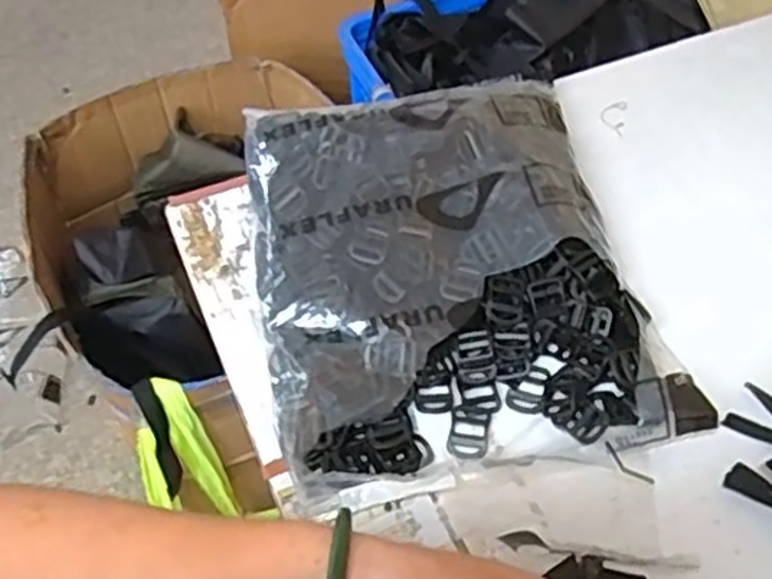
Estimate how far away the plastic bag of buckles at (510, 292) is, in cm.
61.7
